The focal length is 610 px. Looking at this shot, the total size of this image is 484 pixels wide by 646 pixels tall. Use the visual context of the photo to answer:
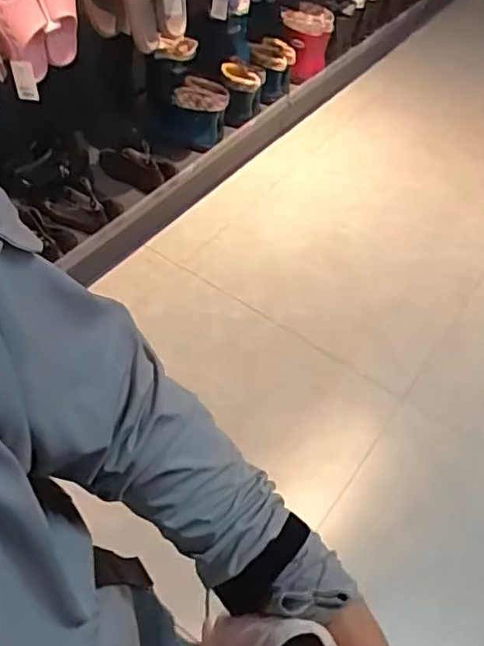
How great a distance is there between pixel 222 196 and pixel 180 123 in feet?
1.01

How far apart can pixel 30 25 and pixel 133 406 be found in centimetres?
122.3

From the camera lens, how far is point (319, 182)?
2383mm

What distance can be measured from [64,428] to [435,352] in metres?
1.71

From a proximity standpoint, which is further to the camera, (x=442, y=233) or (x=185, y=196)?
(x=442, y=233)

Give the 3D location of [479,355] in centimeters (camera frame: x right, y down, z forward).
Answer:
(75.4, 10.5, 190.3)

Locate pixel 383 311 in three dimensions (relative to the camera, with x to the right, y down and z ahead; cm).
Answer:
(46.8, -3.7, 199.4)

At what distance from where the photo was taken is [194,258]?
6.869 ft

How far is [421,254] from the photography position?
2.20 metres

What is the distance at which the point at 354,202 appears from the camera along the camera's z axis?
2.35 meters

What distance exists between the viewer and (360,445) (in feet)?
5.54

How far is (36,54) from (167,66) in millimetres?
813

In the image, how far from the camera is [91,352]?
0.36 meters

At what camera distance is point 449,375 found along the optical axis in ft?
6.03

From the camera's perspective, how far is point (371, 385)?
71.26 inches

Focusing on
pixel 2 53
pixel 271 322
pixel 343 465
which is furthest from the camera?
pixel 271 322

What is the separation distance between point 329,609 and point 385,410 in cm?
138.5

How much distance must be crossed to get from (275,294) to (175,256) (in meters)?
0.37

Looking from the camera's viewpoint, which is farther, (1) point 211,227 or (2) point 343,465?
(1) point 211,227

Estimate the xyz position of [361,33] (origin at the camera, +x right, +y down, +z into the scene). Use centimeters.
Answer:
(51.9, -125.9, 263.1)

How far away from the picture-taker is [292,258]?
213.1 centimetres

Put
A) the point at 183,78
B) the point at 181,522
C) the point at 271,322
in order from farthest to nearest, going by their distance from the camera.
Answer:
the point at 183,78 > the point at 271,322 > the point at 181,522
